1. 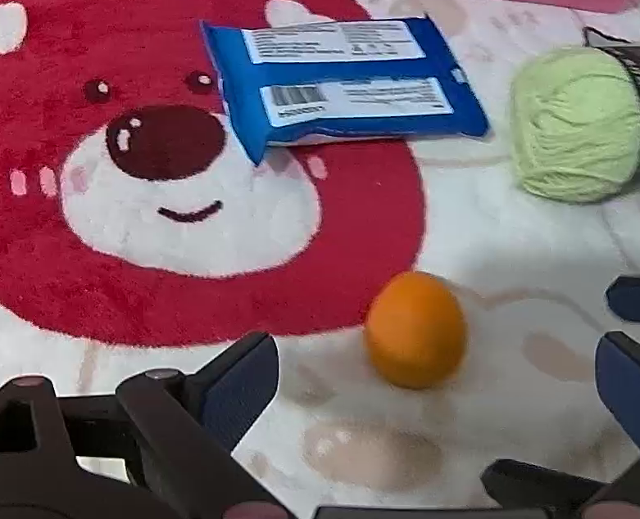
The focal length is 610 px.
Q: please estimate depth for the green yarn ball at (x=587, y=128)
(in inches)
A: About 9.4 in.
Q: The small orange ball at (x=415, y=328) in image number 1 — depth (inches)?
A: About 8.9 in.
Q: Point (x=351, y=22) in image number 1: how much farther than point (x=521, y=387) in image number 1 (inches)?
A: About 1.9 in.
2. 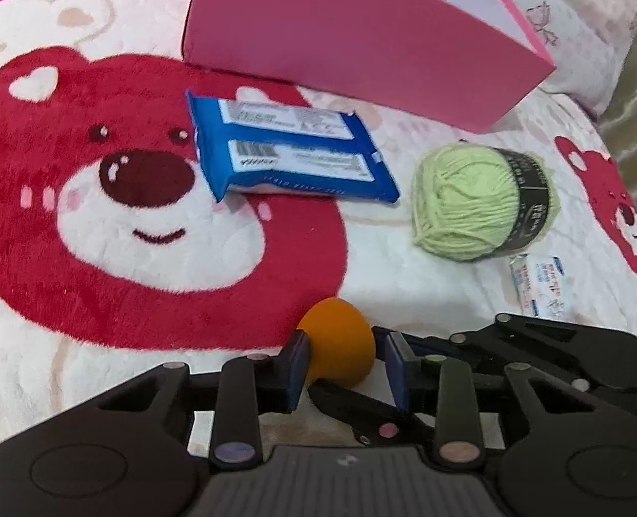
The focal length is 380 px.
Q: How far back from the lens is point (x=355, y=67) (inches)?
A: About 10.1 in.
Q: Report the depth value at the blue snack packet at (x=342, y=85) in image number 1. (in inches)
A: About 10.7 in.
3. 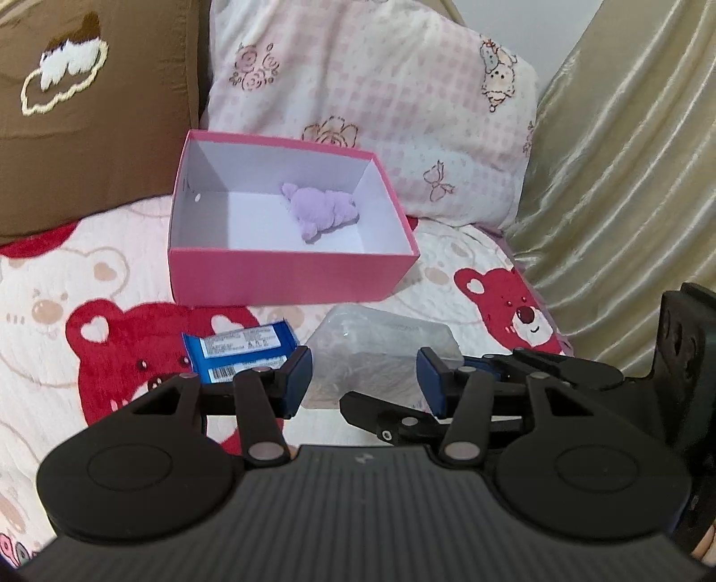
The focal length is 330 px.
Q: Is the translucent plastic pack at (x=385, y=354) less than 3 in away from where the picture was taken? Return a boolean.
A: False
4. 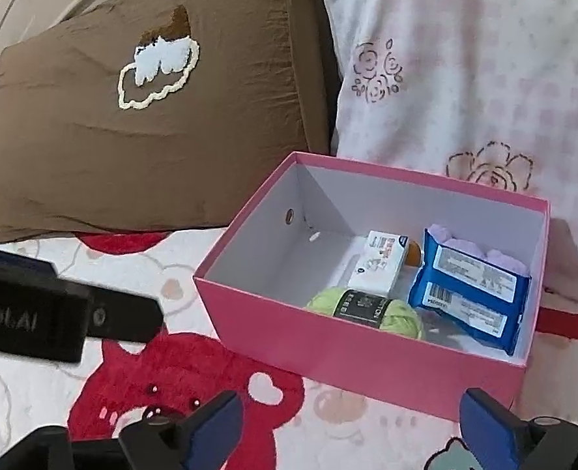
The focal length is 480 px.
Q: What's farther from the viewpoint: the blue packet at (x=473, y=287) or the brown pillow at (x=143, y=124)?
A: The brown pillow.
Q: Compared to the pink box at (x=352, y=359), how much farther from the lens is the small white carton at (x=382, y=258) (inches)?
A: About 3.4 in.
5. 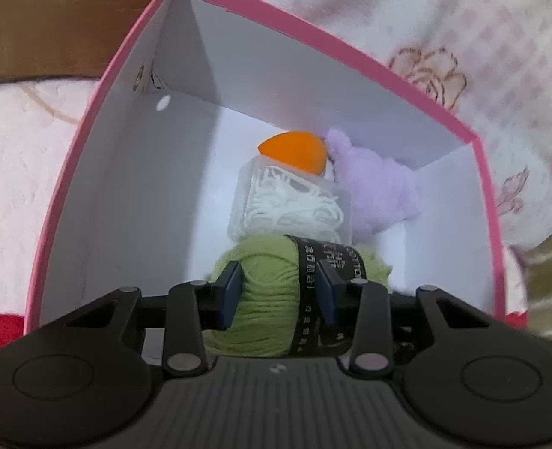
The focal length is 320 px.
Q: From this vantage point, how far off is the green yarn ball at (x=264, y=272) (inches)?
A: About 5.8 in.
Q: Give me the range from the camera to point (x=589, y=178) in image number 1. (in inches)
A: About 9.9 in.
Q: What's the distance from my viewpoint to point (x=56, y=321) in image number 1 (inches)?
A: About 8.9 in.
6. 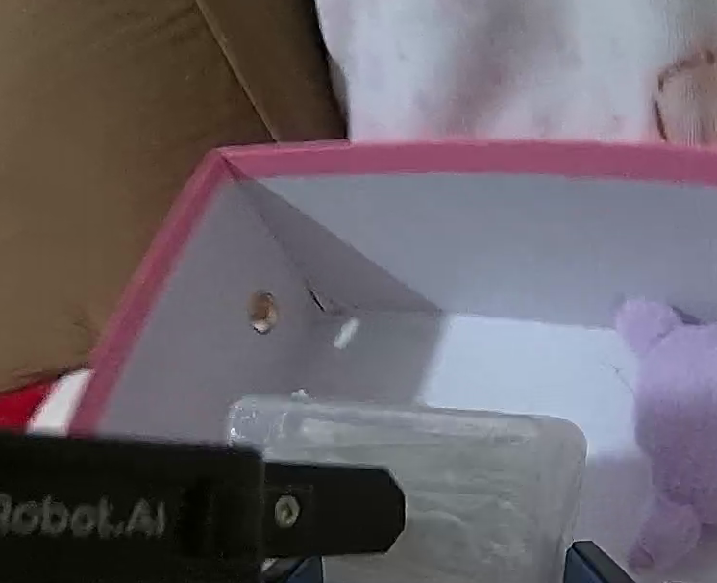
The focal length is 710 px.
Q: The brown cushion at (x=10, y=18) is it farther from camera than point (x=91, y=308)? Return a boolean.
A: False
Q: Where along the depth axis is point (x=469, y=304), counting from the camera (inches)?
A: About 12.5 in.
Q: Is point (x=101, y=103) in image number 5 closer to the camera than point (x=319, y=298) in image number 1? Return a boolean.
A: True
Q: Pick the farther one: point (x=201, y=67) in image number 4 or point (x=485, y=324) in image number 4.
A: Point (x=201, y=67) in image number 4.
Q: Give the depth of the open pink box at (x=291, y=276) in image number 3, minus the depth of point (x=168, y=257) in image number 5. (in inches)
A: 6.3 in.
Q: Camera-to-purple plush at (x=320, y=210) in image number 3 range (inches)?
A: About 19.0 in.
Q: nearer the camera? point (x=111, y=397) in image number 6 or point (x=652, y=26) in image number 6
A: Point (x=652, y=26) in image number 6.
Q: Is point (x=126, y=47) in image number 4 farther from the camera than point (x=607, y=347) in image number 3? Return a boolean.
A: False
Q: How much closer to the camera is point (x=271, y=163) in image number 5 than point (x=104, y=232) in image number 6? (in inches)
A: 4.7 in.
